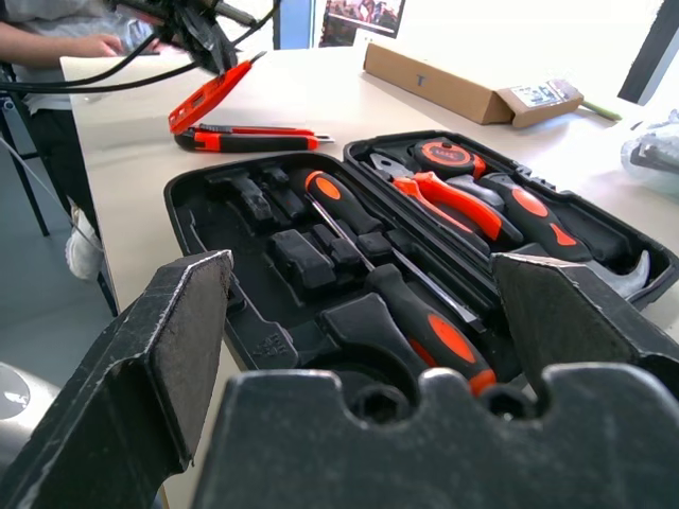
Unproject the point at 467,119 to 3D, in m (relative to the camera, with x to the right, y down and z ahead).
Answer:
(0.176, -0.178, 0.544)

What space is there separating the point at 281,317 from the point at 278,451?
177 mm

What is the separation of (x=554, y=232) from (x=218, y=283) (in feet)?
0.815

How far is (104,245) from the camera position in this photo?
0.278m

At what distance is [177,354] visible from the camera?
0.065m

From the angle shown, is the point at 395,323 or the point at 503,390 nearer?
the point at 503,390

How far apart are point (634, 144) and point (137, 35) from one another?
0.996 metres

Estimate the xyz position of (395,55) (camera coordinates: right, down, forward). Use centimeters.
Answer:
(9.2, -29.2, 60.8)

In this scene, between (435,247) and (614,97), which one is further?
(614,97)

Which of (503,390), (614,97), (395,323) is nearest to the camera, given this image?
(503,390)

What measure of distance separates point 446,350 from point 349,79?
58.1 cm

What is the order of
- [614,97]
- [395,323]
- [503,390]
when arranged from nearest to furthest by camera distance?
[503,390] < [395,323] < [614,97]

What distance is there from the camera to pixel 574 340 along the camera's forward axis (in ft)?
0.228

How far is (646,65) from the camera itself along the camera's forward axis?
22.81 inches

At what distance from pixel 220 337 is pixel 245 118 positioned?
40.9cm

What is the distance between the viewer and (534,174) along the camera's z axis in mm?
435

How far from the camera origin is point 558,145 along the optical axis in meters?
0.506

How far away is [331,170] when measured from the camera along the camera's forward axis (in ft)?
1.093

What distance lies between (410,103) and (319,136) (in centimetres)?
21.0

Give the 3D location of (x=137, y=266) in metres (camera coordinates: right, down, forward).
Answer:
(-0.124, 0.008, 0.264)

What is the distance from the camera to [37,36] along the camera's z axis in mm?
861

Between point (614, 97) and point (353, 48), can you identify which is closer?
point (614, 97)

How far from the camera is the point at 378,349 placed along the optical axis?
18.8cm
